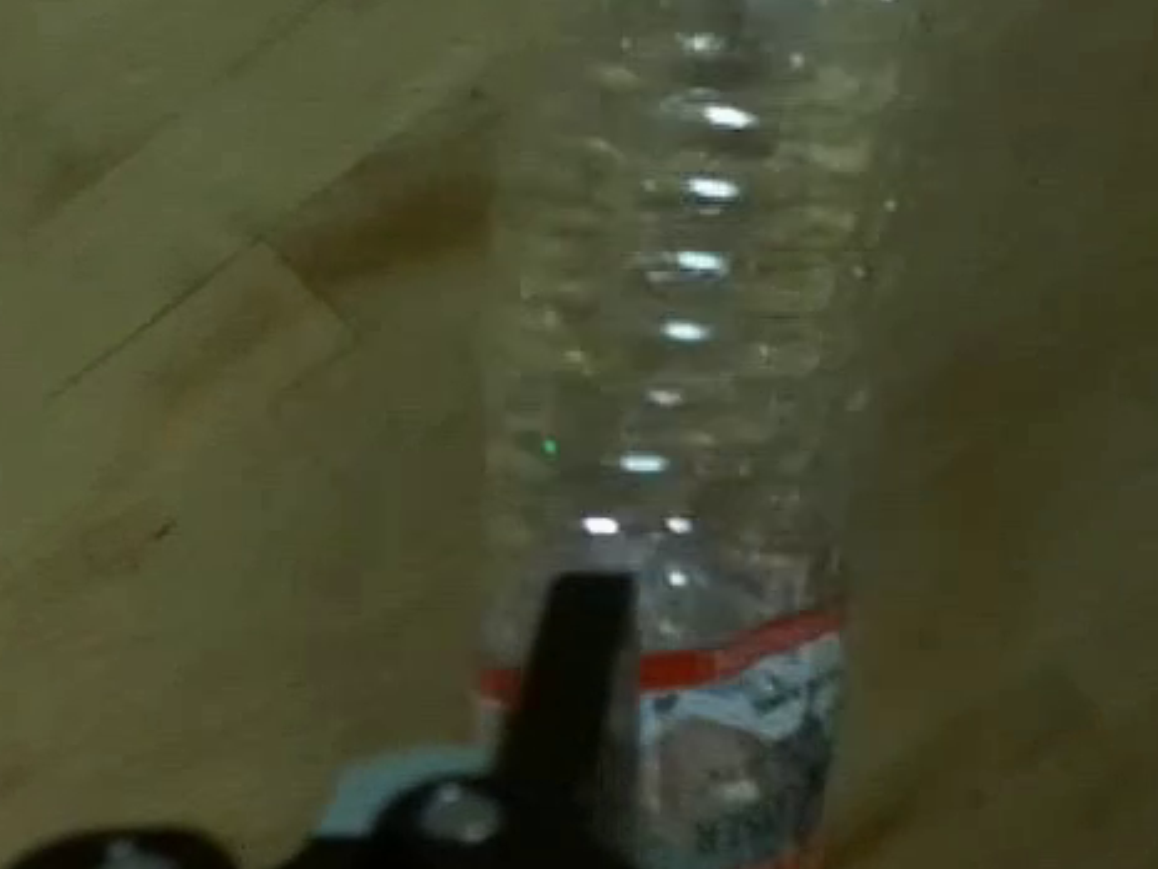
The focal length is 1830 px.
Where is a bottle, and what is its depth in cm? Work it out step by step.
Pixel: (698, 173)
Edges: (489, 394), (855, 438)
Apparent span = sqrt((855 - 489)**2 + (438 - 394)**2) = 369 px
Actual span ~ 6.6 cm
Depth = focal length * actual span / apparent span = 1830 * 6.6 / 369 = 32.7 cm
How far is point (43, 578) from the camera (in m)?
0.32
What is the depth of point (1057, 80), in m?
0.30
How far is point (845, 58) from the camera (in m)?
0.29
